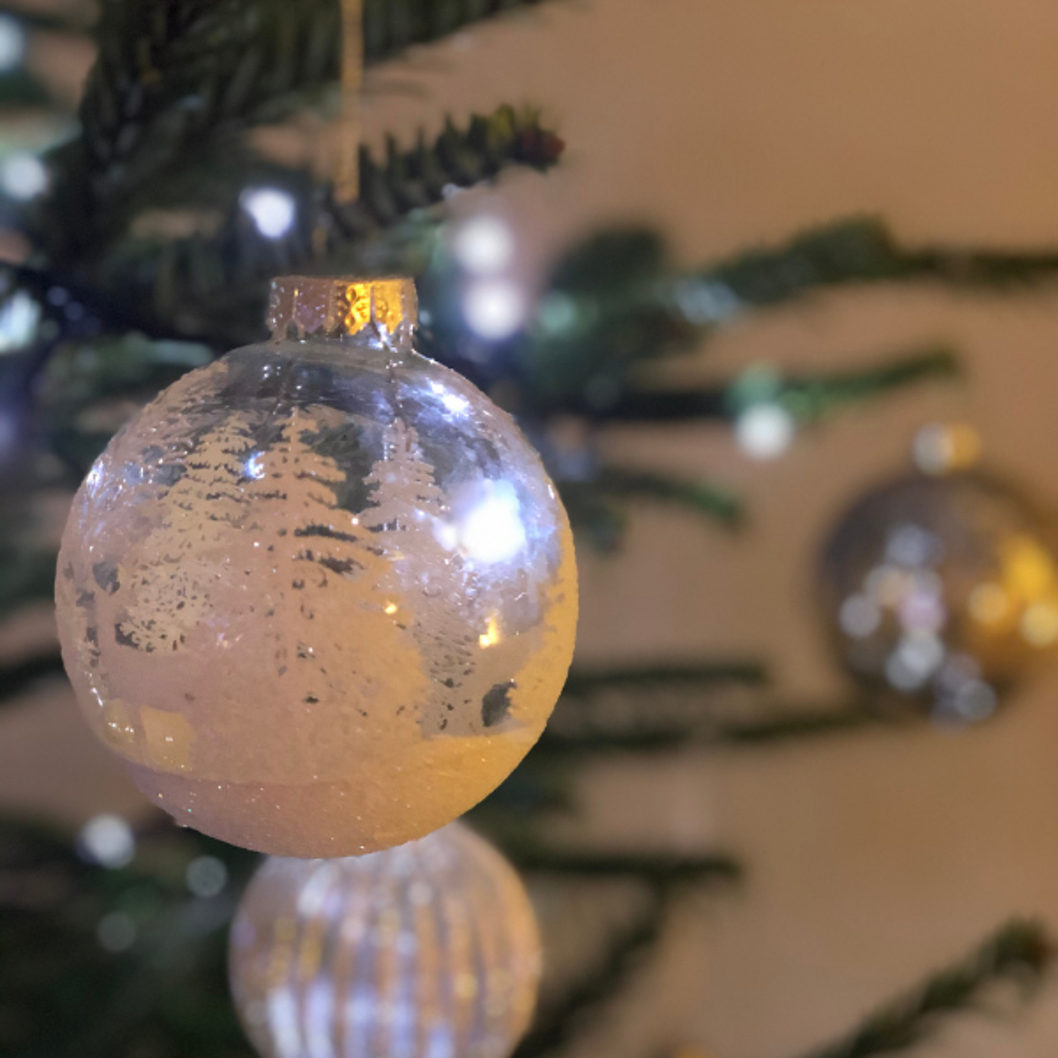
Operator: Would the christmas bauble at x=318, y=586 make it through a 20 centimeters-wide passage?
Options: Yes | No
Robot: Yes
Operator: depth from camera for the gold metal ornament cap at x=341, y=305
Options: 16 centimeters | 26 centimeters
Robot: 26 centimeters
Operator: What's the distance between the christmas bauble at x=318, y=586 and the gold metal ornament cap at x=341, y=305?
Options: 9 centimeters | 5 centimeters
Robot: 5 centimeters
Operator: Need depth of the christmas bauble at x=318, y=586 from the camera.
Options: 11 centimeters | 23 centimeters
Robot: 23 centimeters
